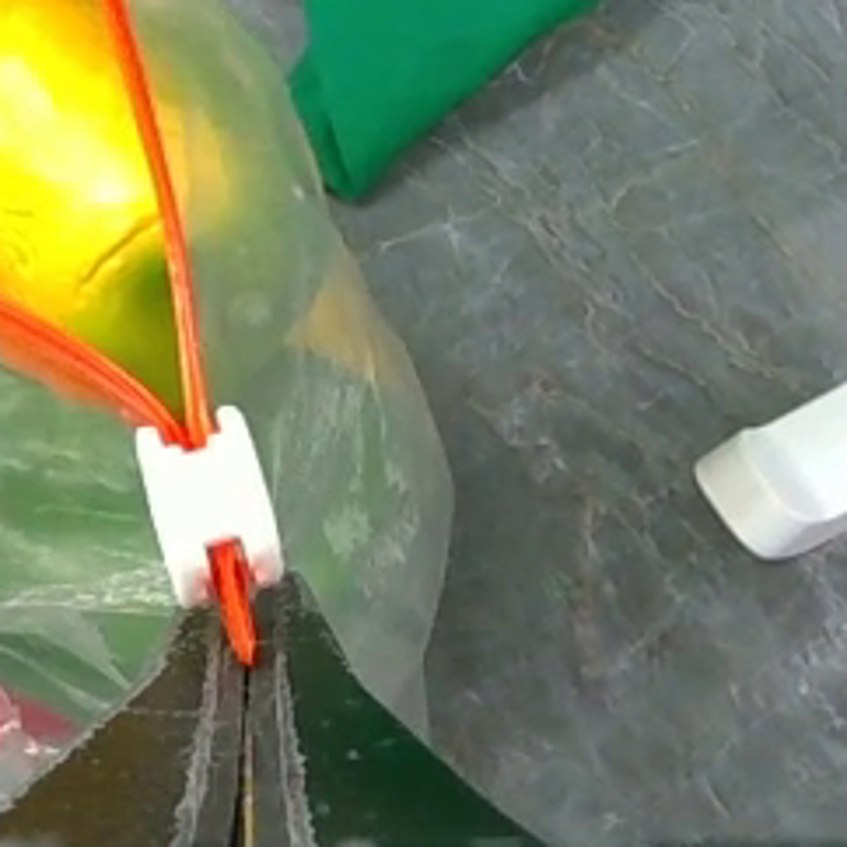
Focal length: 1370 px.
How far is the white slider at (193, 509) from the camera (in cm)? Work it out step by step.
Actual size ~ 1.2 cm
Endpoints: (156, 520), (263, 490)
Size in pixels = sqrt((263 - 156)**2 + (520 - 490)**2) = 111 px
Distance from the camera = focal length * actual size / size in pixels = 1370 * 1.2 / 111 = 14.8 cm
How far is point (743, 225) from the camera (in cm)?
38.9
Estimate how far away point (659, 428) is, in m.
0.365
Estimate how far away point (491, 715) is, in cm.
33.8
